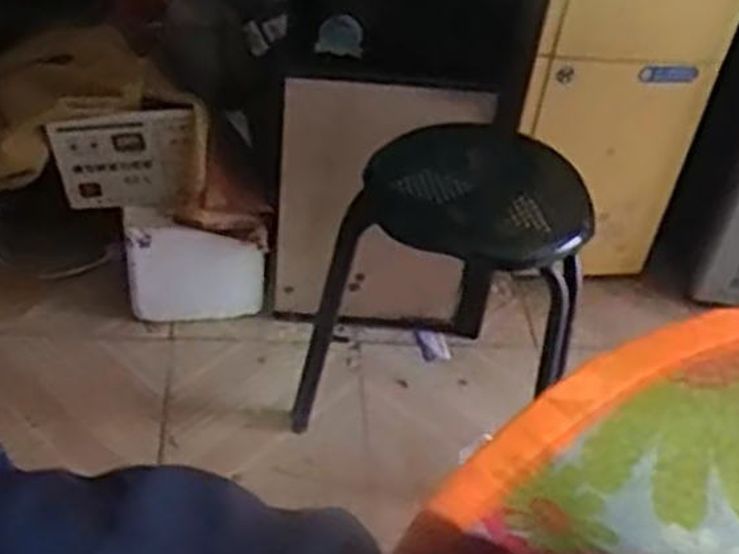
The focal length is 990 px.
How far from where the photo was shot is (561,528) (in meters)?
0.30

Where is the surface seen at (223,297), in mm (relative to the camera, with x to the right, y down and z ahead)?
(-221, 31, 1495)

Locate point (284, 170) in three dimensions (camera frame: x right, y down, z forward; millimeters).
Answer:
(-116, -144, 1349)

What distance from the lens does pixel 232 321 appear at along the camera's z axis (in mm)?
1524

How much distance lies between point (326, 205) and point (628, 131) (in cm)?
45.7

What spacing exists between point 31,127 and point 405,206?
491 millimetres

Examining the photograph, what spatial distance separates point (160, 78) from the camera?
136.0 cm

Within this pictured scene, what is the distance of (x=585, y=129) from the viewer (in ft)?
4.77

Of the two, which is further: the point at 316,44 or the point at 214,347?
the point at 214,347

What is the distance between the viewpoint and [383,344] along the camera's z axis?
1.52 meters

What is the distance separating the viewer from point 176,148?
129.8 centimetres

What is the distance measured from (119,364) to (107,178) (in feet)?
0.95

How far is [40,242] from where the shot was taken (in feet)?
4.87

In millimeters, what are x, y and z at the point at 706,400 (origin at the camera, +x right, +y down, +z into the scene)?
(91, 34, 274)

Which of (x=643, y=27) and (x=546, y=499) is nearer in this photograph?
(x=546, y=499)

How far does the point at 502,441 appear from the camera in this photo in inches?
11.93

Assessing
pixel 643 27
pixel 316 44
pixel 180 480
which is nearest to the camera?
pixel 180 480

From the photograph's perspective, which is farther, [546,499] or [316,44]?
[316,44]

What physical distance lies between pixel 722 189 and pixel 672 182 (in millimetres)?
75

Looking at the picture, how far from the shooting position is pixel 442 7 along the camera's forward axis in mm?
1270

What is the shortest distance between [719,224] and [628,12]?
40.2 cm

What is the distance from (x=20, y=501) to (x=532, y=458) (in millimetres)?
175

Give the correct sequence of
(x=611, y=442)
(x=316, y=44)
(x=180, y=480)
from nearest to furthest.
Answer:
(x=611, y=442) → (x=180, y=480) → (x=316, y=44)
